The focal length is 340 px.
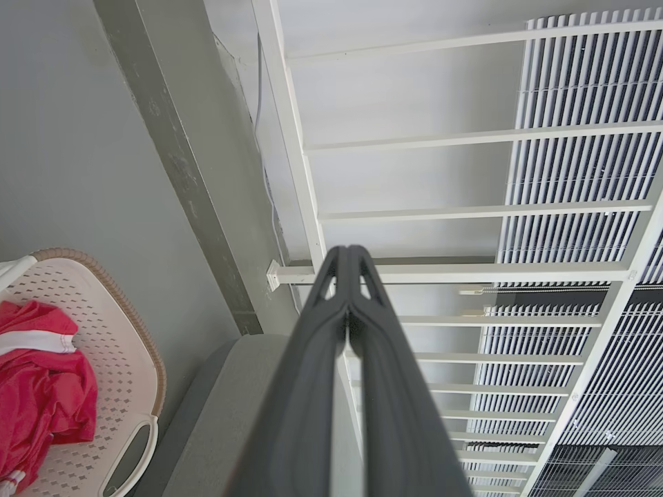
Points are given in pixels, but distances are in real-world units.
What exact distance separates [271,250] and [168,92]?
537mm

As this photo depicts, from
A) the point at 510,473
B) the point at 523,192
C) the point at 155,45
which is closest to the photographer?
the point at 155,45

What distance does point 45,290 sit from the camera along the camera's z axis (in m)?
0.395

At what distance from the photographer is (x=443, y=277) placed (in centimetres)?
93.2

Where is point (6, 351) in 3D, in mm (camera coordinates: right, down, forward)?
(-345, 110, 349)

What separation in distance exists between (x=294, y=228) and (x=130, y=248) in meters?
0.604

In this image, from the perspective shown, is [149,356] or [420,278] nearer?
[149,356]

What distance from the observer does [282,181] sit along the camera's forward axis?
1.050 metres

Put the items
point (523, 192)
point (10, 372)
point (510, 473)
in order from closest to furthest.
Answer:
1. point (10, 372)
2. point (523, 192)
3. point (510, 473)

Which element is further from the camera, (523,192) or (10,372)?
(523,192)

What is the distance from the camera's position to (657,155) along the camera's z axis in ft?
2.255

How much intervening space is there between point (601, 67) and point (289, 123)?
637mm

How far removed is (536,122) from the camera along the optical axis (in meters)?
0.709

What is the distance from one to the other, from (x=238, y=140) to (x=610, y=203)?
89.7cm

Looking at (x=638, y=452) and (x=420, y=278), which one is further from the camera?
(x=638, y=452)

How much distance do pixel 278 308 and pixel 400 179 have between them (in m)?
0.558

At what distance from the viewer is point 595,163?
0.722 metres

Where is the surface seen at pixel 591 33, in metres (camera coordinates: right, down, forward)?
(0.480, -0.397, 0.584)

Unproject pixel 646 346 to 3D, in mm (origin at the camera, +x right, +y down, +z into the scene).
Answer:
(1044, 328, 1077)

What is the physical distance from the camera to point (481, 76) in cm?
83.0

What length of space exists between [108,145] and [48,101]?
0.107 metres

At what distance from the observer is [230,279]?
2.798ft

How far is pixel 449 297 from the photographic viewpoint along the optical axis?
1180mm
